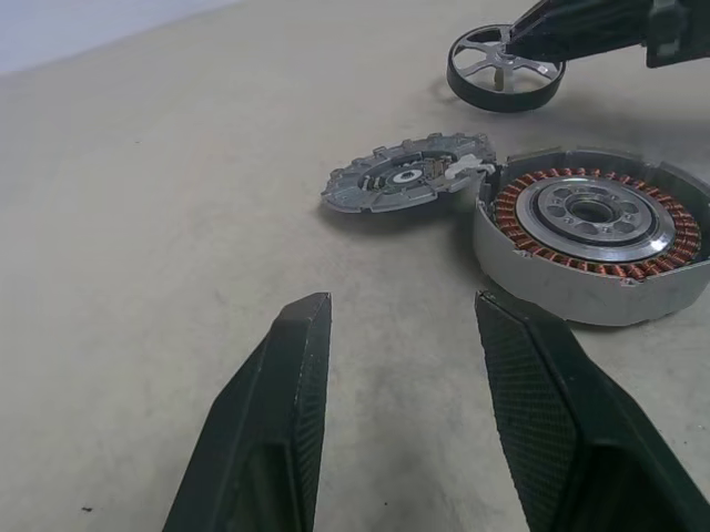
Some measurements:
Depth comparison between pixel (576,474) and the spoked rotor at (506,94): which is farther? The spoked rotor at (506,94).
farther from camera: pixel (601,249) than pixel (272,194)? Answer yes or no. No.
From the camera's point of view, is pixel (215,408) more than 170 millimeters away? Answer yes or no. No.
